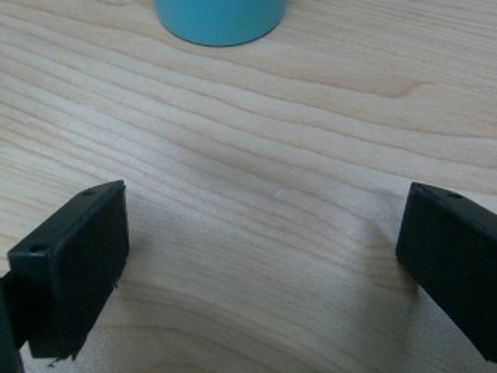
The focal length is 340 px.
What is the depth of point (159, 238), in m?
0.104
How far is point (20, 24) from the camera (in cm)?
15.2
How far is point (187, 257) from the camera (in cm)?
10.1
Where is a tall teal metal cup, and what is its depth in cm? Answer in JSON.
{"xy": [210, 22], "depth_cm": 13.1}
